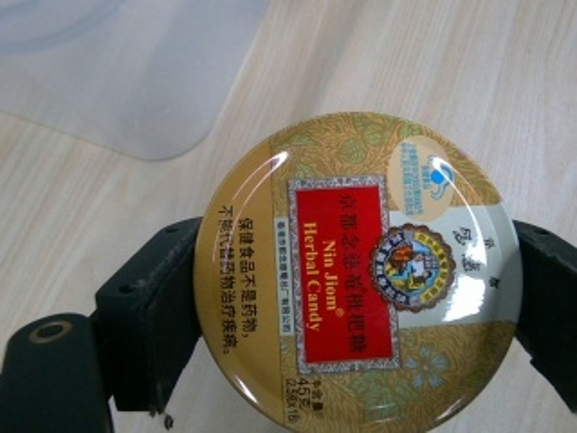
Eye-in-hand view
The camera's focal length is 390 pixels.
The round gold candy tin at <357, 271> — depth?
I'd estimate 75 millimeters.
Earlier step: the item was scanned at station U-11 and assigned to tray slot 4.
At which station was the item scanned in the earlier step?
The item was scanned at station U-11.
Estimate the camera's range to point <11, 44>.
Depth: 213 millimeters.
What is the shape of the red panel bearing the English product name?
Rectangular, with an ornate border
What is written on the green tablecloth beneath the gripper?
There is no green tablecloth; the surface beneath the gripper is pale and wood-grained.
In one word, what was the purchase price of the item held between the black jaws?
Unknown
